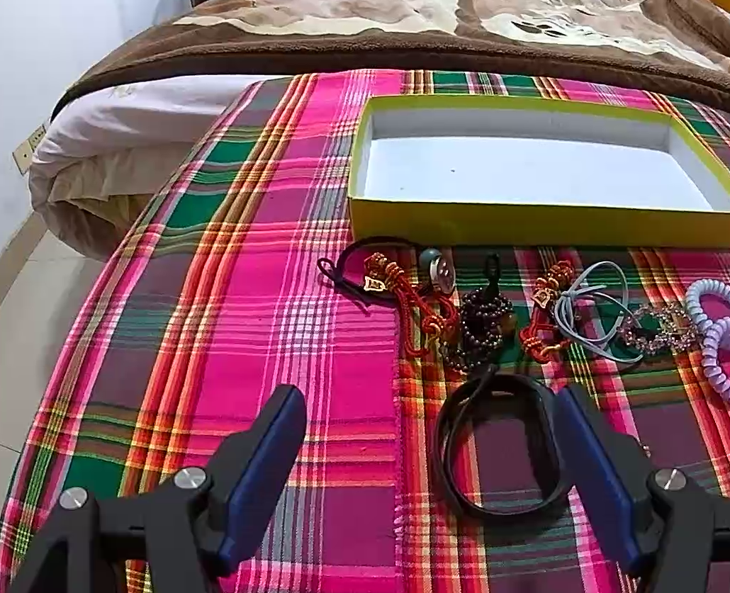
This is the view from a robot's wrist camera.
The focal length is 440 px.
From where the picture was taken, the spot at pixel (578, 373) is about 18.8 centimetres away.
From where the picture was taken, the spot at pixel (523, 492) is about 15.5 centimetres away.
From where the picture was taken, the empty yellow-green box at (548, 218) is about 22.5 centimetres away.
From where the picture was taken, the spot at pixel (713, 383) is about 16.2 centimetres away.
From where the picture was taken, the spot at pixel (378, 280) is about 22.9 centimetres away.
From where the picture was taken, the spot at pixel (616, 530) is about 6.2 centimetres away.
